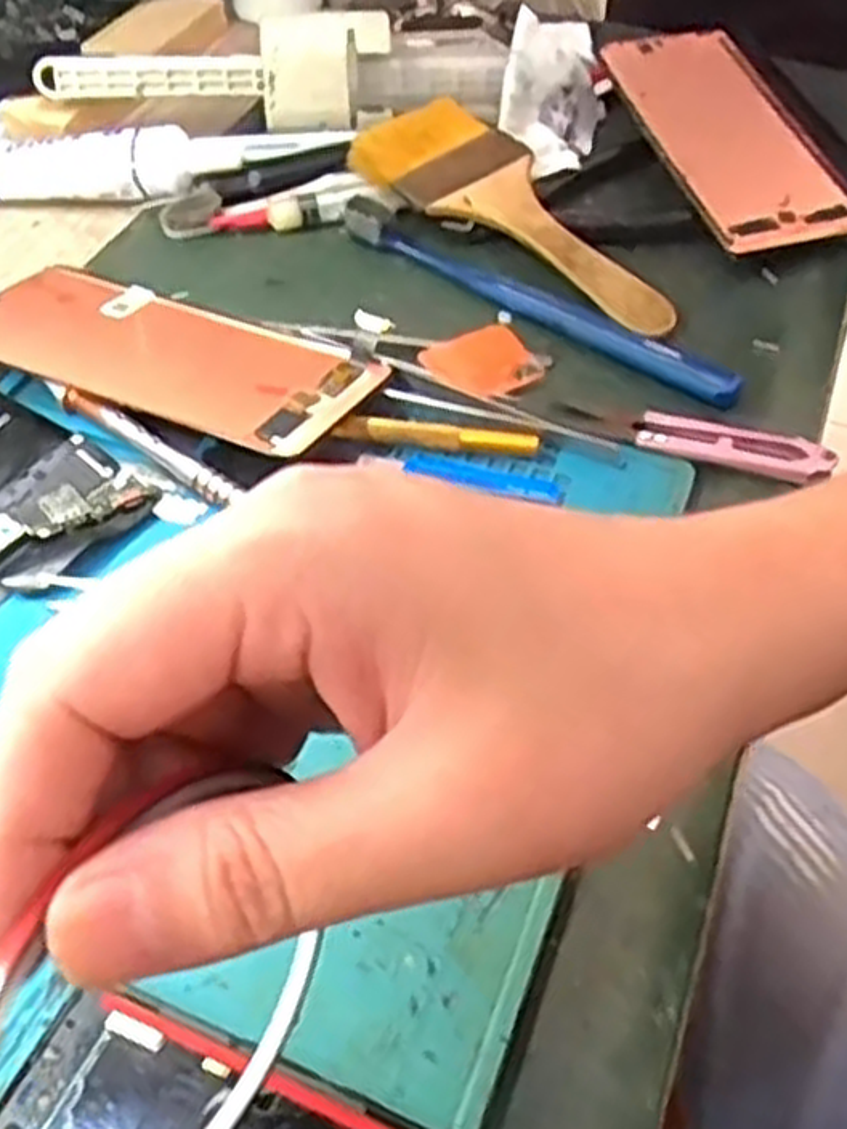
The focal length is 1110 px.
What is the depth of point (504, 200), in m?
0.463
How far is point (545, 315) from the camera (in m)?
0.441
